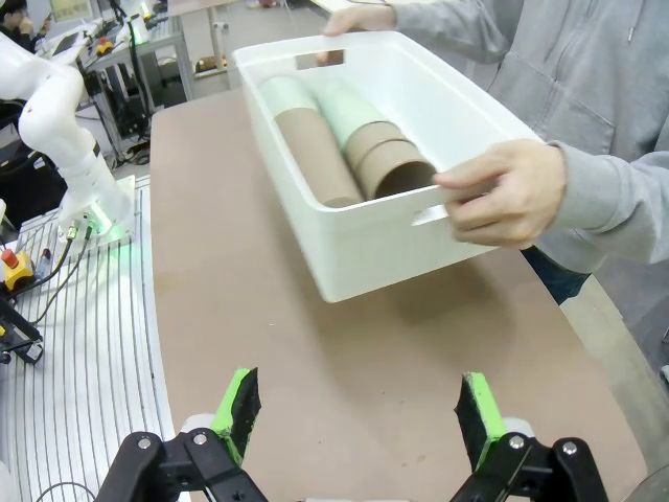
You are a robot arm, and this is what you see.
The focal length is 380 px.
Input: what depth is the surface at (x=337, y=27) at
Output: roughly 48.7 cm
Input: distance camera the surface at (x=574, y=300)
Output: roughly 154.5 cm
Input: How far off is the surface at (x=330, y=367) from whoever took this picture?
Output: roughly 48.7 cm
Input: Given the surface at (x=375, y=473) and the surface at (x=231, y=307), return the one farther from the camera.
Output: the surface at (x=231, y=307)
